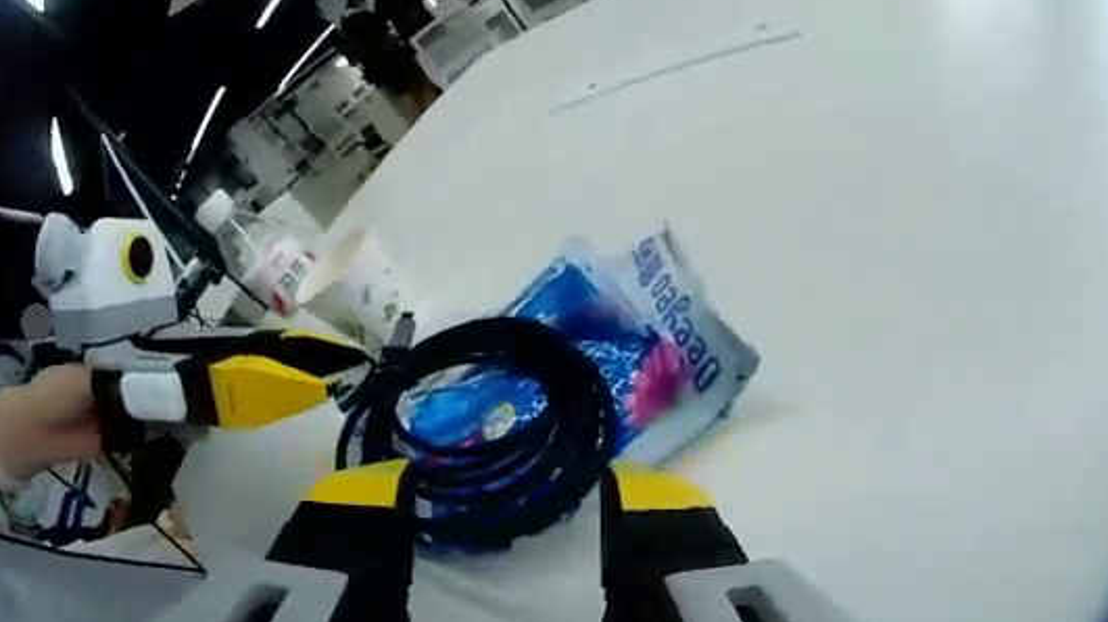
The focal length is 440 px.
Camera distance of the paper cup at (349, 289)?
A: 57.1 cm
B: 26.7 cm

B: 26.7 cm

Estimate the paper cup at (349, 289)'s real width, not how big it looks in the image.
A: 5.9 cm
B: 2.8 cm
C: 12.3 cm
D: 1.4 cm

A: 5.9 cm

